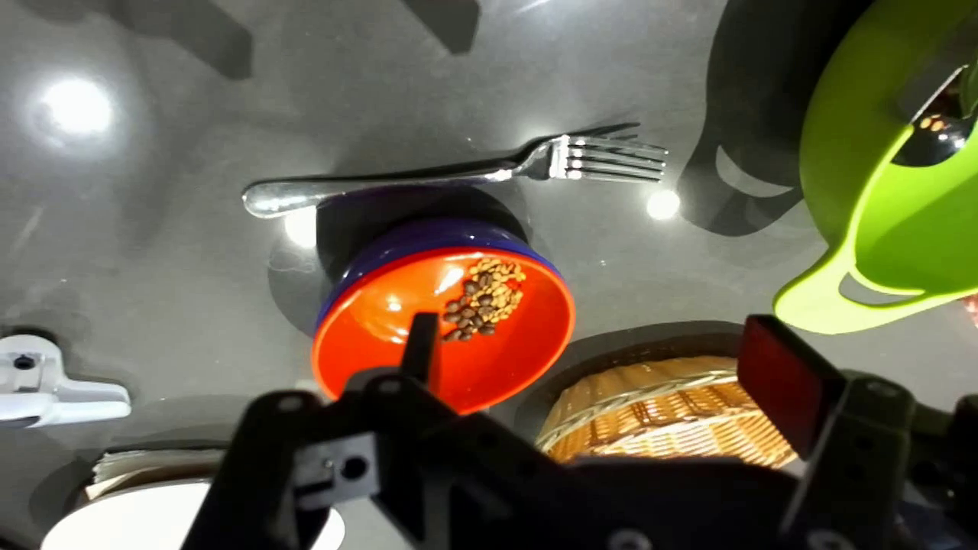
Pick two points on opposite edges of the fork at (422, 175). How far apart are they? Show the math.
True span ≈ 21.7 cm
Endpoints: (243, 193), (667, 152)
Span in the image = √((667 - 243)² + (193 - 152)²) = 426 px
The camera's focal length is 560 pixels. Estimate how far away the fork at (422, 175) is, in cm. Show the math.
Distance = focal length × true span / span in the image = 560 × 21.7 / 426 = 28.5 cm
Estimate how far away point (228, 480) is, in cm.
8.7
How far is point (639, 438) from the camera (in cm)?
36.0
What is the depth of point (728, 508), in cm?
8.6
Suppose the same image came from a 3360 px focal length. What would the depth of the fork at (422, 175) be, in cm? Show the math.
Distance = focal length × true span / span in the image = 3360 × 21.7 / 426 = 171.2 cm
